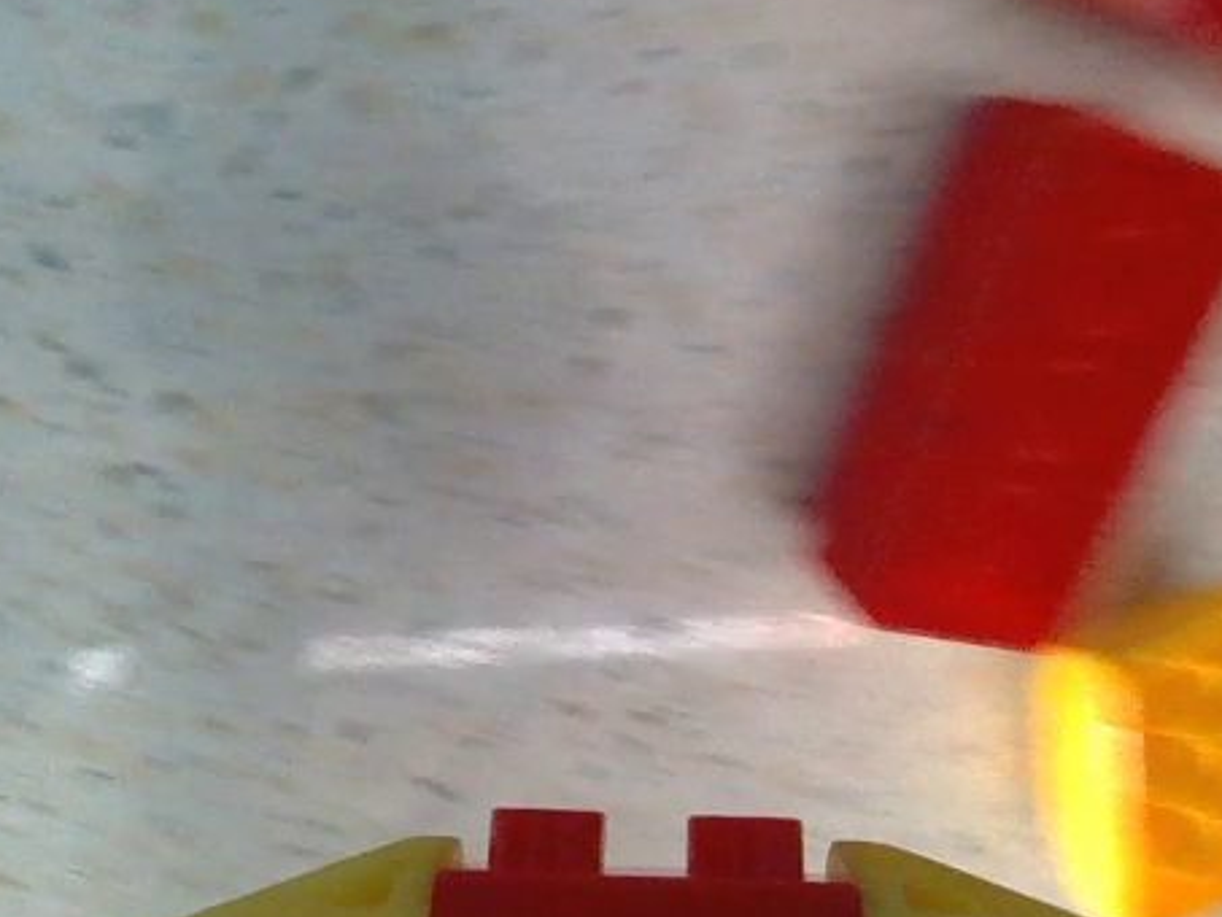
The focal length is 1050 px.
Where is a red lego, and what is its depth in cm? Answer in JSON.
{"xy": [1077, 246], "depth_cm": 11.5}
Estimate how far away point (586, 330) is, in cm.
13.0
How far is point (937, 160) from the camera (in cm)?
13.1
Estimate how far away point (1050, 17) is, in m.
0.126
